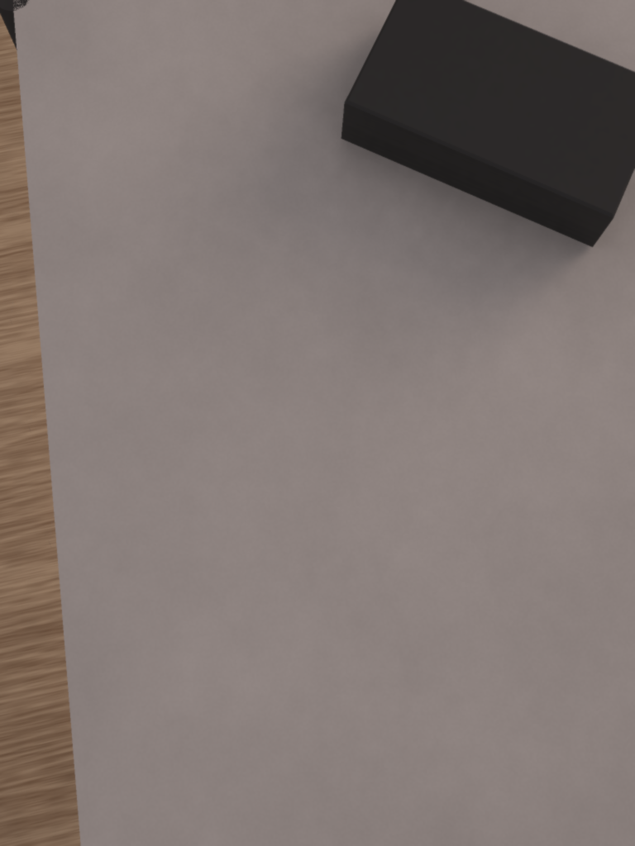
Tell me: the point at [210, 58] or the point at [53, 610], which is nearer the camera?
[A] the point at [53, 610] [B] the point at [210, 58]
B
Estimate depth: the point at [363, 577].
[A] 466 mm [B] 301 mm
B
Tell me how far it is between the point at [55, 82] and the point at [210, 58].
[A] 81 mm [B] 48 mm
B
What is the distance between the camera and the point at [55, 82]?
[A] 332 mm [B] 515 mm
A
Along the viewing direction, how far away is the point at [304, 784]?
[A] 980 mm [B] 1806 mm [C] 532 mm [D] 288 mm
D
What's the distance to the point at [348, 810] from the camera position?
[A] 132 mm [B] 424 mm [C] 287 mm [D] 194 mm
C
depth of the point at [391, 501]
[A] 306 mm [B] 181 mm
A
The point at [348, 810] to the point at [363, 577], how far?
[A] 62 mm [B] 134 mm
A
